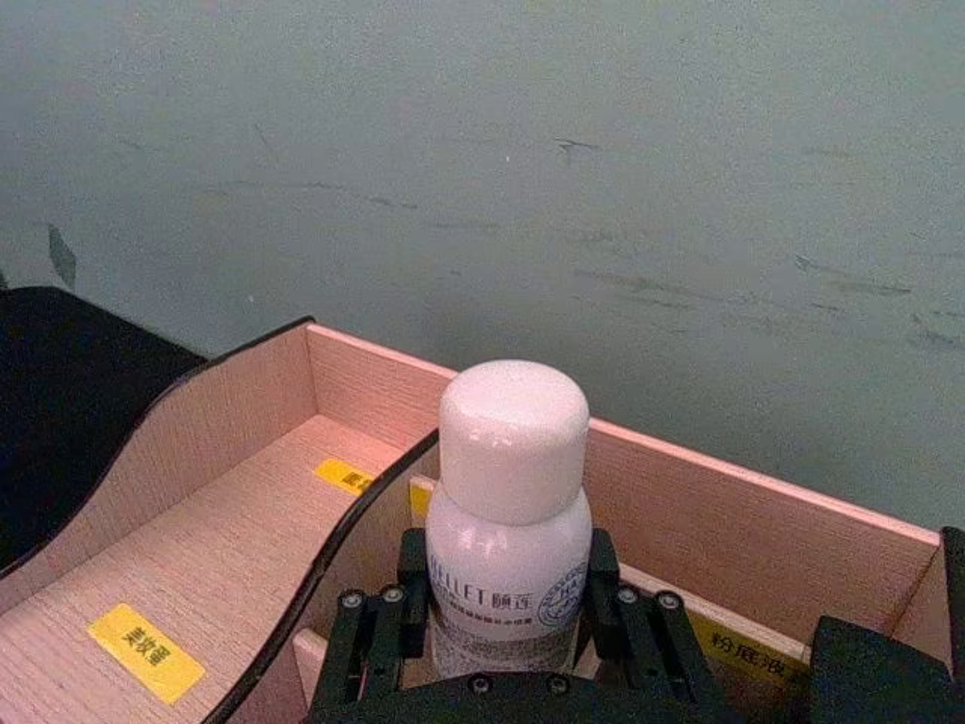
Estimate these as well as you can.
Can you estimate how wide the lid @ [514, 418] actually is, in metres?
Around 0.031 m, I'd say.

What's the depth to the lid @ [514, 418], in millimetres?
Estimated at 120 mm.

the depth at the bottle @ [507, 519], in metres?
Roughly 0.127 m.

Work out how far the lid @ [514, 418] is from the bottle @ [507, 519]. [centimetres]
The distance is about 2.3 cm.

